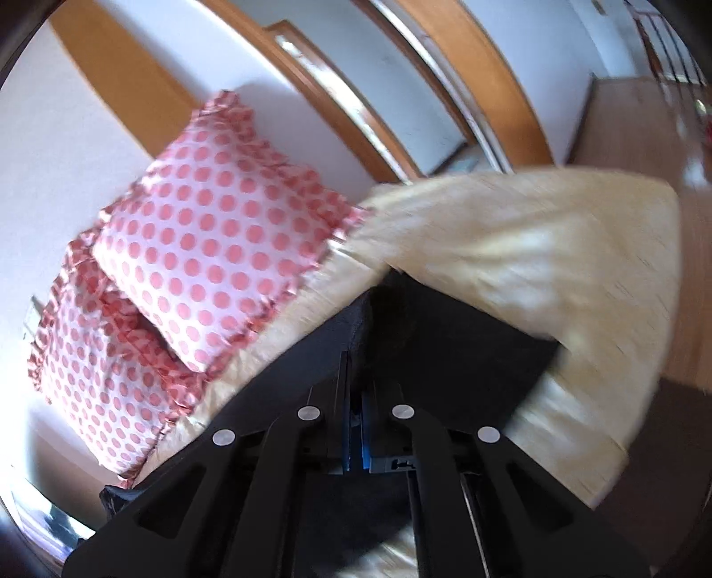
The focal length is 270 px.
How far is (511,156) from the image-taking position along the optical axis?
124.4cm

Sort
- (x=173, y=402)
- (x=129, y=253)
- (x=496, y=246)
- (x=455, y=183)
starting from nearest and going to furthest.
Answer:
(x=496, y=246)
(x=455, y=183)
(x=129, y=253)
(x=173, y=402)

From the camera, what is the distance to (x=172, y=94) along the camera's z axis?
1.296 feet

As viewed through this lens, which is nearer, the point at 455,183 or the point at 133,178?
the point at 455,183

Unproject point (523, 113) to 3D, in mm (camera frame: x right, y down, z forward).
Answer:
(840, -882, 976)

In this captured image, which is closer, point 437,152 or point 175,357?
point 175,357

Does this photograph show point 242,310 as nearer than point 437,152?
Yes

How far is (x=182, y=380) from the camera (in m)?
0.44

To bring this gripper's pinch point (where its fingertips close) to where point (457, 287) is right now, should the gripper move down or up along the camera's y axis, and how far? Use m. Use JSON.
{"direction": "up", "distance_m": 0.038}

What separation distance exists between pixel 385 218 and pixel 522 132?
1.30 metres

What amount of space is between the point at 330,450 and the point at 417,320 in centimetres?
15.2

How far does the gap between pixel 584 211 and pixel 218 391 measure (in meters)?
0.50

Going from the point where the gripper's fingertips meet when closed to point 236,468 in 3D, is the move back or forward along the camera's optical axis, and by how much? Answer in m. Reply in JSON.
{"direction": "back", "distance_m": 0.072}

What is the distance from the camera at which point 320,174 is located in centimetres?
59.3

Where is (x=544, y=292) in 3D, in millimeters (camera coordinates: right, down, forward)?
(122, 2, 147)

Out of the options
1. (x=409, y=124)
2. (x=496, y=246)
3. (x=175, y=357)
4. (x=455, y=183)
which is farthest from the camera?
(x=409, y=124)

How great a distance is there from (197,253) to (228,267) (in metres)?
0.06

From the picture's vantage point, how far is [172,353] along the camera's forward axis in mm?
484

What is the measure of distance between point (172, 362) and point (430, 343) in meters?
0.54

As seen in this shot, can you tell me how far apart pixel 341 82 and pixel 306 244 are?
6.938 ft

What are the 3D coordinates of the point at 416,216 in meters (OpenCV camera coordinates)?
(0.076, -0.091, 0.329)

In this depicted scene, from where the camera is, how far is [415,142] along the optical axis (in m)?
2.19

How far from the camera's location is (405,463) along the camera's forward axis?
63 mm

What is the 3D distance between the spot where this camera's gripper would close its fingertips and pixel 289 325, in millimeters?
246

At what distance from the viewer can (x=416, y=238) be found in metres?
0.29

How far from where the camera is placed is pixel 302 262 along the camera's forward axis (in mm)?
431

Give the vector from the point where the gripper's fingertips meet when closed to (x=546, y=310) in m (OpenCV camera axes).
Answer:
(0.116, -0.024, 0.010)
